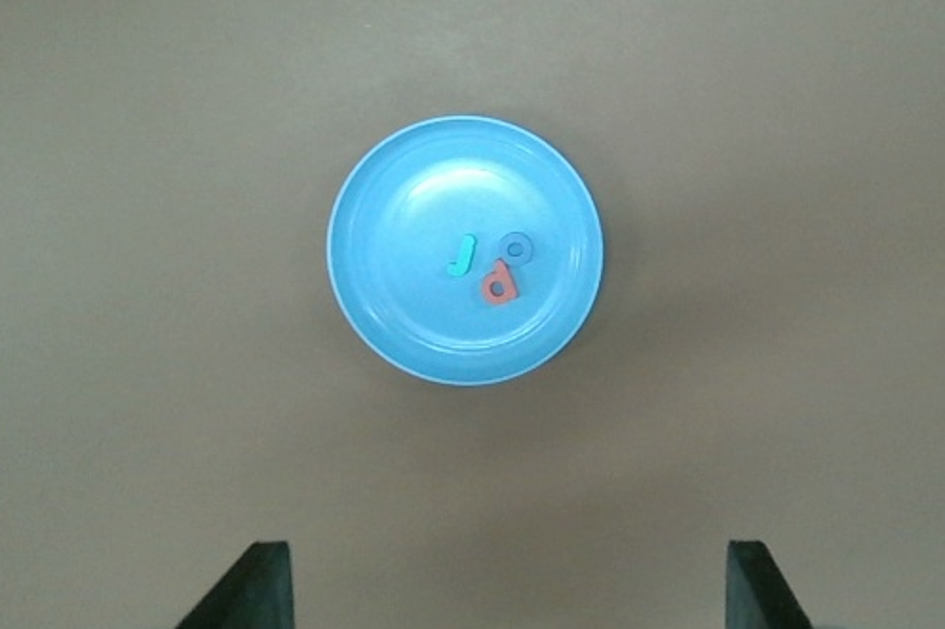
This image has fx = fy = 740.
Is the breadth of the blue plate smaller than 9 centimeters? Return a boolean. False
